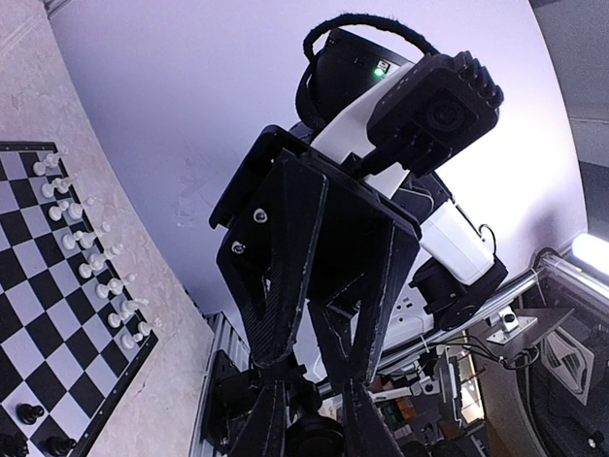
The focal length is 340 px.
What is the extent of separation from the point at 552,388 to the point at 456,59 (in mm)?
4369

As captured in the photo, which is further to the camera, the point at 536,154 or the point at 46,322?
the point at 536,154

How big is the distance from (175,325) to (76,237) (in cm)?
22.8

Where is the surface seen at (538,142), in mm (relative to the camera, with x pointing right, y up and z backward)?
(530, 197, -636)

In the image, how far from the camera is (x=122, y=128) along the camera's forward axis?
1.798 ft

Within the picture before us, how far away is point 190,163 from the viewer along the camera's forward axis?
1.920 ft

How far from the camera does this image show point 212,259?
0.643 meters

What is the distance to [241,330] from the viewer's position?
0.703m

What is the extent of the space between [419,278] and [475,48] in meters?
0.485

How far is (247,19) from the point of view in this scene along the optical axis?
0.519 meters

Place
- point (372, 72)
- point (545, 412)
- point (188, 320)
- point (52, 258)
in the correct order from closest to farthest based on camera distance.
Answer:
point (372, 72), point (52, 258), point (188, 320), point (545, 412)

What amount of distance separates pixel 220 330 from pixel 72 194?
39.2 cm

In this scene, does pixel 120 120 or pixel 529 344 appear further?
pixel 529 344

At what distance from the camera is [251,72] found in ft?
1.798

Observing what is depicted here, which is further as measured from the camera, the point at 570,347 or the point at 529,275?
the point at 570,347

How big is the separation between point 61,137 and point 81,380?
324 mm

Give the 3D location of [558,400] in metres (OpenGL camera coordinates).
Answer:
(2.856, -1.933, -2.763)

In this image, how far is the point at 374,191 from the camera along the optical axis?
0.169 meters

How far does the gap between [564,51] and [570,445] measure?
156.48 inches

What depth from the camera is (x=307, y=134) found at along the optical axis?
22.4 cm

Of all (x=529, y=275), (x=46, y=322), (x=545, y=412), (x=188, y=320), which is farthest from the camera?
(x=545, y=412)

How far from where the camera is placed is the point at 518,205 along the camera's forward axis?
26.52 inches

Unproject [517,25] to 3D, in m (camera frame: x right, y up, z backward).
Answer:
(0.464, 0.445, -0.557)
